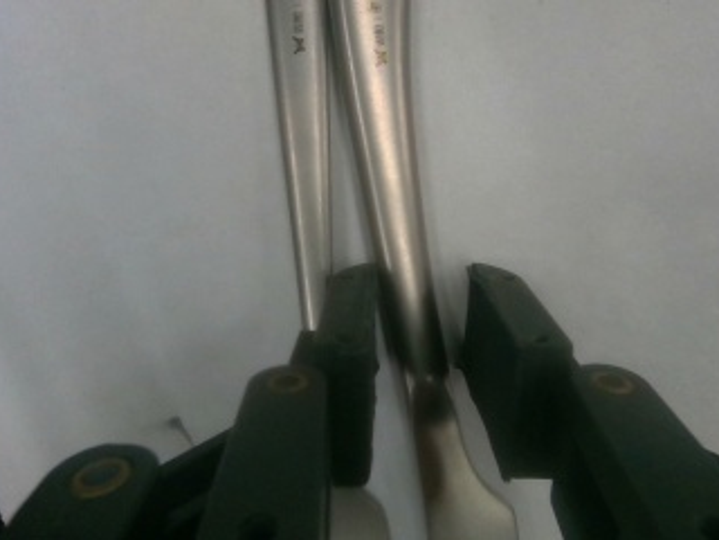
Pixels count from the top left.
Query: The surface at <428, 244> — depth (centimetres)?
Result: About 10.9 cm from the camera.
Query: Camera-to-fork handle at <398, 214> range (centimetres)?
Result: Estimated at 10.7 cm.
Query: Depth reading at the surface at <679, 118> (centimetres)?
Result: I'd estimate 10.6 cm.
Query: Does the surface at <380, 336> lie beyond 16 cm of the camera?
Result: nope
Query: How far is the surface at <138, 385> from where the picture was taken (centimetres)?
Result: Somewhere near 11.3 cm.
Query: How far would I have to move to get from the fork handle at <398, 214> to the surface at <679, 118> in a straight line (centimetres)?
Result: Best guess: 6.7 cm.
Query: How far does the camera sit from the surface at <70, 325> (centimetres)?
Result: The surface at <70, 325> sits about 11.2 cm away.
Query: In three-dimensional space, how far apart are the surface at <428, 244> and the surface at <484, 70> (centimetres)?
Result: About 4.0 cm apart.
